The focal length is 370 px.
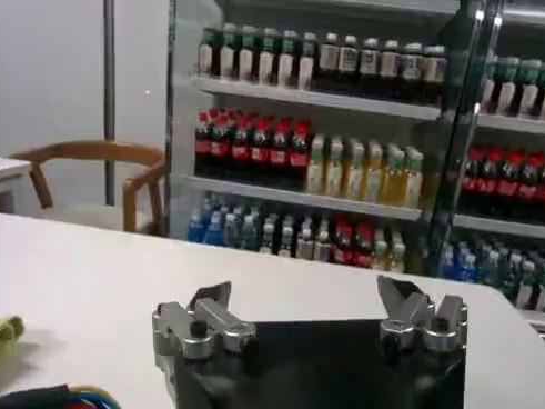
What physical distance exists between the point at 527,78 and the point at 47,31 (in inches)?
88.39

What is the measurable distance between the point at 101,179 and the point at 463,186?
185.2cm

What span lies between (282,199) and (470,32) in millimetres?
801

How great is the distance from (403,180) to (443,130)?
21.9 cm

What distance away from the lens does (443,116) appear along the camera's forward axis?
3.966 feet

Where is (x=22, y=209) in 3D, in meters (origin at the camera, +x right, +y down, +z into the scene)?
(-0.750, 0.016, 1.154)

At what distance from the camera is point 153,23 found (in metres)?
1.88

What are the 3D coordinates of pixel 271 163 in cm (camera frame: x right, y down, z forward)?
(-0.2, -15.0, 137.5)

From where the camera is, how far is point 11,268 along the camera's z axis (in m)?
0.53

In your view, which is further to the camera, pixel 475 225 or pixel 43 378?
pixel 475 225

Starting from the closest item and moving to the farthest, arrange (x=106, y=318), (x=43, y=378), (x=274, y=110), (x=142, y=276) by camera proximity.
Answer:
(x=43, y=378) < (x=106, y=318) < (x=142, y=276) < (x=274, y=110)

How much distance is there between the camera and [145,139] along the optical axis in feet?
6.66

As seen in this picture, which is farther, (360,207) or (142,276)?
(360,207)

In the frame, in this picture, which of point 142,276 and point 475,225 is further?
point 475,225

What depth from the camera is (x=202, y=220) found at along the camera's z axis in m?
1.50

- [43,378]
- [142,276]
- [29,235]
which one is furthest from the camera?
[29,235]

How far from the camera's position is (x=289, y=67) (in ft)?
4.25

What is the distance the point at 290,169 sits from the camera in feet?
4.52

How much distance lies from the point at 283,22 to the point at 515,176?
1088 mm

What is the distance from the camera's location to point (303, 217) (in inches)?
61.53

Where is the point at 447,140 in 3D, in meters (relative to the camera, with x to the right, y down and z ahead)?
(0.567, -0.206, 1.150)

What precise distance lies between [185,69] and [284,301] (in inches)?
41.26

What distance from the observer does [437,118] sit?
125.2 centimetres
